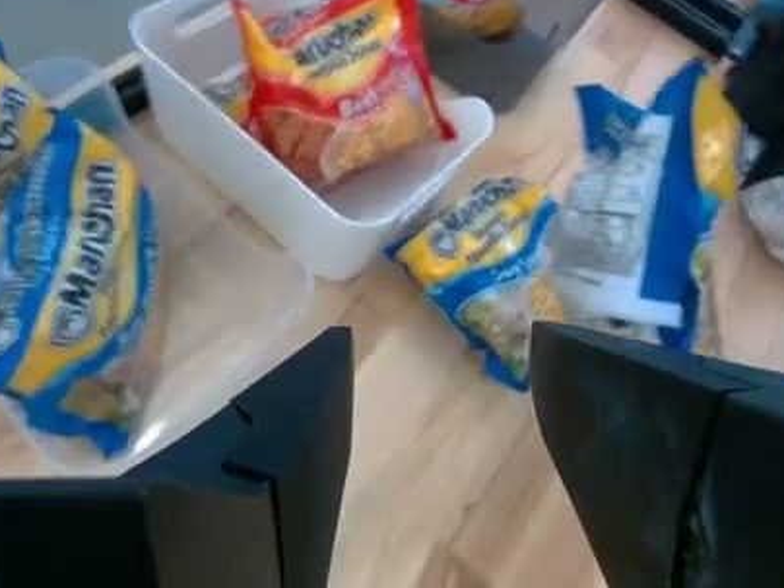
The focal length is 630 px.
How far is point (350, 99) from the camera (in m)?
0.372
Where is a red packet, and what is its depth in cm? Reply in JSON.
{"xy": [330, 72], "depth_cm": 36.9}
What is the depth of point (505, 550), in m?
0.340
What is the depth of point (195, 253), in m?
0.390
